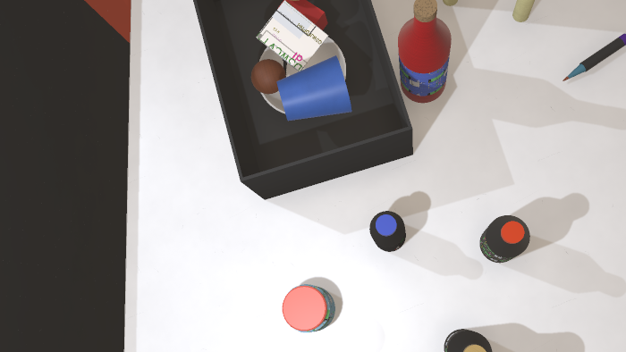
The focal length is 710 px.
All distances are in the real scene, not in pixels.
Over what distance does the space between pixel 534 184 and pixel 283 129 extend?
1.392 feet

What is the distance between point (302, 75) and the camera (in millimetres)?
1084

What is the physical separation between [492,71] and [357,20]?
0.247 metres

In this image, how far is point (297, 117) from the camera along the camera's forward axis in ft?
3.605

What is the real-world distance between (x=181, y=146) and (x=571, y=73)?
0.665 m

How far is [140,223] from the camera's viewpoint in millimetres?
1220

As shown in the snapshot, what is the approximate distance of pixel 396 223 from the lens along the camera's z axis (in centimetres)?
103.5

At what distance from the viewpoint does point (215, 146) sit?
122.8cm

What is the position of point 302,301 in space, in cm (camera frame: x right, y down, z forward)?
(-1.5, 18.7, 105.5)

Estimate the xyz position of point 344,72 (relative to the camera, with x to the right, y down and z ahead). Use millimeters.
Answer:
(52, -169, 1160)

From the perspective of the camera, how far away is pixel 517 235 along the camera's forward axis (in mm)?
964

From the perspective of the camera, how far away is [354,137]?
1.193 metres

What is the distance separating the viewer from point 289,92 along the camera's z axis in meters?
1.077

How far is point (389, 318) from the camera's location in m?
1.131

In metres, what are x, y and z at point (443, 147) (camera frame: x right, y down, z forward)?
(0.215, -0.047, 1.171)

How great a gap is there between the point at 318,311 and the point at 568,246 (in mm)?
408
